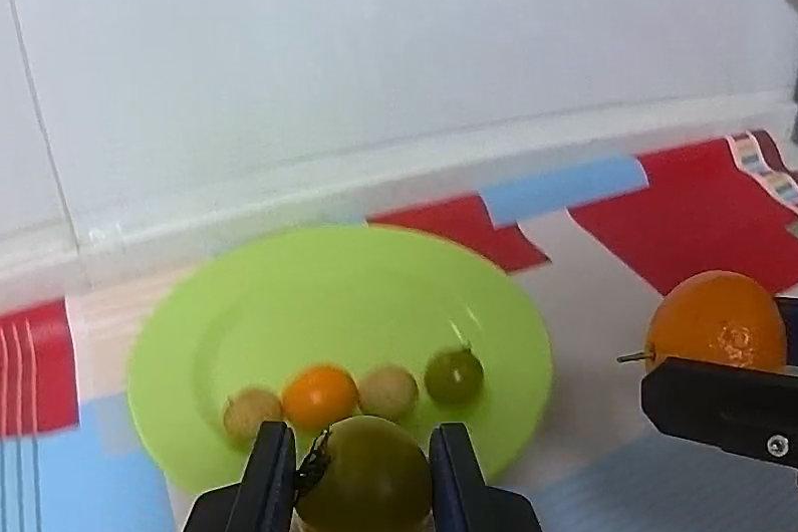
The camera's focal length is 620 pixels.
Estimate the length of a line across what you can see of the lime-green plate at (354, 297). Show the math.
Actual size ≈ 21.9 cm
Opposite edges: (128, 367), (549, 345)
Apparent size = √((549 − 128)² + (367 − 345)²) = 422 px
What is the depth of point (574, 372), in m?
0.316
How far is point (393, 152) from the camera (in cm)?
41.2
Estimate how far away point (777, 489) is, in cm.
24.1
